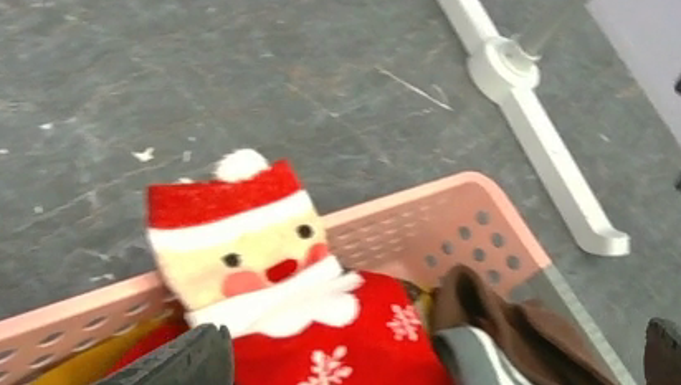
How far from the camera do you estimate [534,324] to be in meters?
0.318

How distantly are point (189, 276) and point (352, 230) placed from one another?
0.101 m

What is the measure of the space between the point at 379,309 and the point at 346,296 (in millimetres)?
13

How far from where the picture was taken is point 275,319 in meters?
0.249

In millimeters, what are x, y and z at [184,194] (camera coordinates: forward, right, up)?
(256, -52, -1)

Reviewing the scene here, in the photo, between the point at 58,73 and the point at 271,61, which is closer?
the point at 58,73

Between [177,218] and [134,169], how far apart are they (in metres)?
0.137

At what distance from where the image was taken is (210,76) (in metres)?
0.449

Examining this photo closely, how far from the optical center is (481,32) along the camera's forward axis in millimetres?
614

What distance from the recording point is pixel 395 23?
0.590 meters

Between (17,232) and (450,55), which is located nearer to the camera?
(17,232)

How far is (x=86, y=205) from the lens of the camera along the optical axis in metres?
0.357

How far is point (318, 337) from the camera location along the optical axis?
0.249m

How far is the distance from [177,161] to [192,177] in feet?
0.039

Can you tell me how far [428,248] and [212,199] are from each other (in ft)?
0.592

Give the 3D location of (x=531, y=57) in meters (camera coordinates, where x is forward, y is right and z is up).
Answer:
(0.583, 0.158, 0.112)

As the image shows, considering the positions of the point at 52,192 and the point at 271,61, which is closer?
the point at 52,192

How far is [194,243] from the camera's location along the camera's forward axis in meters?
0.259

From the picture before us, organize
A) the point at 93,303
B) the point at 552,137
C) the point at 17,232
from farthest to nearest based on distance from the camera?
the point at 552,137 > the point at 17,232 > the point at 93,303

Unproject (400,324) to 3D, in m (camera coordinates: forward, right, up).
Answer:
(0.271, 0.023, -0.051)

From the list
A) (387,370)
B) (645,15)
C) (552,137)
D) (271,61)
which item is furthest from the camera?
(645,15)

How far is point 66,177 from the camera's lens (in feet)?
1.184

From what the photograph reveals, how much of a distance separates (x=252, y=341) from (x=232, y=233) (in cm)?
4.8
